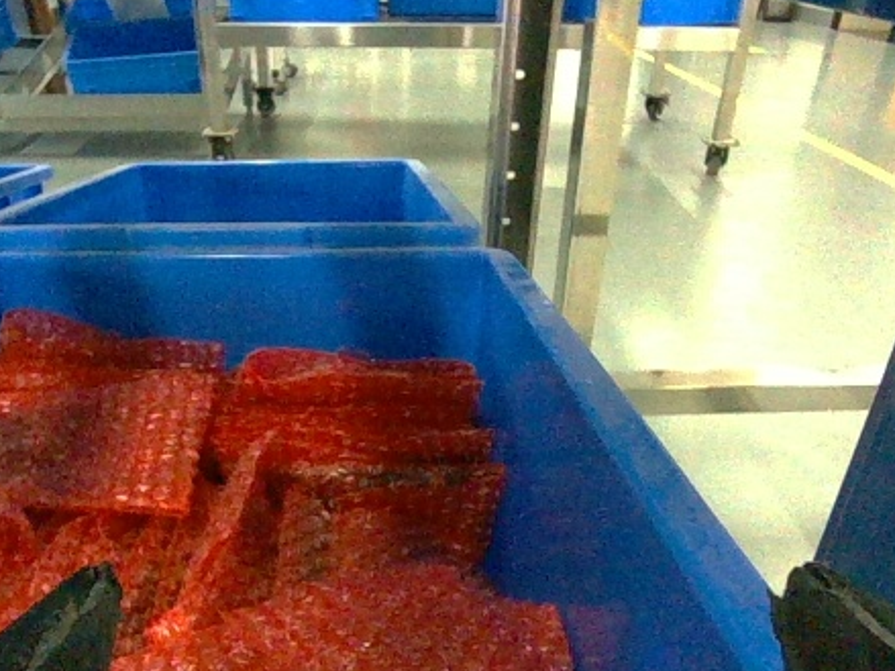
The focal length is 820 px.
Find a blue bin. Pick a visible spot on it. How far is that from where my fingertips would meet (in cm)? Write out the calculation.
Where the fingertips would meet: at (440, 585), depth ≈ 10.1 cm
Blue bin: at (202, 207), depth ≈ 97.6 cm
Forward = object depth - fingertip depth = 97.6 - 10.1 = 87.5 cm
Right of the fingertips ≈ -20.6 cm
Down from the fingertips ≈ -25.6 cm
Straight-line distance = √(forward² + right² + down²) = √(87.5² + (-20.6)² + (-25.6)²) = 93.5 cm
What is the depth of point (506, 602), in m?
0.30
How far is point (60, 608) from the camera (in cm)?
8.6
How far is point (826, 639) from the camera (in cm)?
9.1
